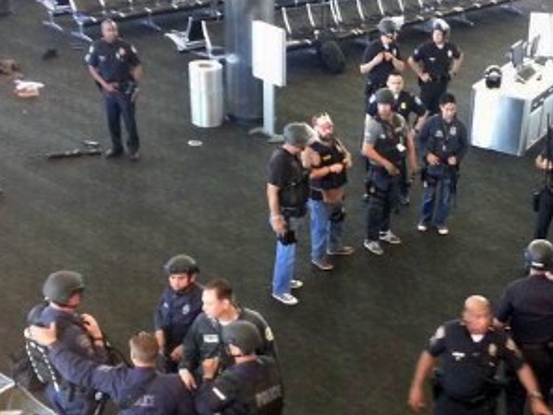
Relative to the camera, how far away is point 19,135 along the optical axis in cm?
1139

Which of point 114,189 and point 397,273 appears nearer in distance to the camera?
point 397,273

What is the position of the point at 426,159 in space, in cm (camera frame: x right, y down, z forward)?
(146, -46, 873)

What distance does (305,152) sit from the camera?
7.64 metres

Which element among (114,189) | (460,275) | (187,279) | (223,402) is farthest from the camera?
(114,189)

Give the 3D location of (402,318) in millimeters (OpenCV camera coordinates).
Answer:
(1082, 955, 7742)

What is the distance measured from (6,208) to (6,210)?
46mm

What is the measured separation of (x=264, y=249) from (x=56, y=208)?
2.29 meters

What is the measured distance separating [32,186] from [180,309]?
4.65 meters

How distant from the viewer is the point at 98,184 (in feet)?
33.3

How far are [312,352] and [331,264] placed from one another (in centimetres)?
143

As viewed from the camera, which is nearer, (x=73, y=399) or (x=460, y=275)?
(x=73, y=399)

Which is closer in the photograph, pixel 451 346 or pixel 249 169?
pixel 451 346

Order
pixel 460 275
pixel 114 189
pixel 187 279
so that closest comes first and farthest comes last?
pixel 187 279, pixel 460 275, pixel 114 189

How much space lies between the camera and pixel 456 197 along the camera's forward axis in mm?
9981

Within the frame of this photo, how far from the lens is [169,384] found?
4.91m

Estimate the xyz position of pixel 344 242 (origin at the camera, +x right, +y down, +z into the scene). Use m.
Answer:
(0.68, 0.34, 8.99)

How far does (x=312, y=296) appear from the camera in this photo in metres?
8.06

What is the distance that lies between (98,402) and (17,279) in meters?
3.00

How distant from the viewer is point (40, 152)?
430 inches

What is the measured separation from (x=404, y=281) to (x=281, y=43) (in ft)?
11.9

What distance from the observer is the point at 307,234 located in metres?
9.11

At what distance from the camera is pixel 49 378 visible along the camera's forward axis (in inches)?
219
